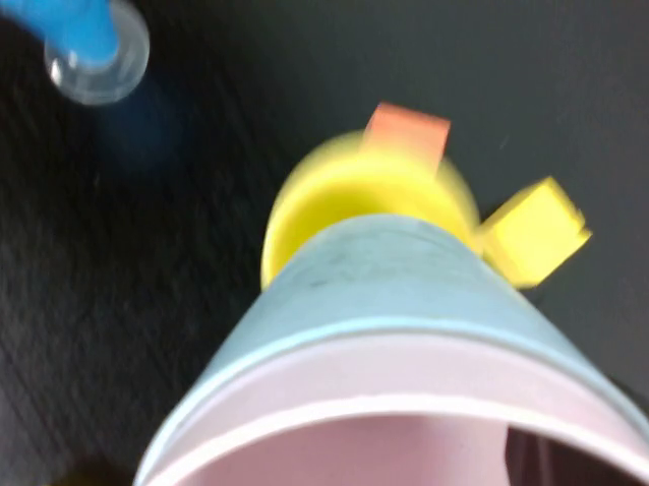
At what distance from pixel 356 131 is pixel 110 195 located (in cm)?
13.0

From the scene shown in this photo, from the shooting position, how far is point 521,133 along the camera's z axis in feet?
1.114

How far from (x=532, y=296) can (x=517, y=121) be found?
0.096m

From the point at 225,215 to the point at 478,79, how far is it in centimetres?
15.6

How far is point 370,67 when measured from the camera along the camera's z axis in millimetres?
330

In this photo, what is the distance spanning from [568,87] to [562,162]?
4.3 cm

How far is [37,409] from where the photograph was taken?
294 mm

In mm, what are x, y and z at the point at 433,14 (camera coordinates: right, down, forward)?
(59, -124, 337)

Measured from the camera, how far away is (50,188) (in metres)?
0.304

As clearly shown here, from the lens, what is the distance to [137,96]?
1.029 feet

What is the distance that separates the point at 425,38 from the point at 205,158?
13.5 centimetres

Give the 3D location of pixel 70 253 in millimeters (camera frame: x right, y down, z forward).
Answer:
(-125, 5, 302)

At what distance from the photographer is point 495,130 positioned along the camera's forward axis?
33.8cm

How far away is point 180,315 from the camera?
0.305m

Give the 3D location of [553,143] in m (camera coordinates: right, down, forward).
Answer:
(0.125, -0.054, 0.341)

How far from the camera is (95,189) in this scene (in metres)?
0.306

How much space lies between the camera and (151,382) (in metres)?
0.300

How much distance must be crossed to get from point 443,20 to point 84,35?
18.4 centimetres
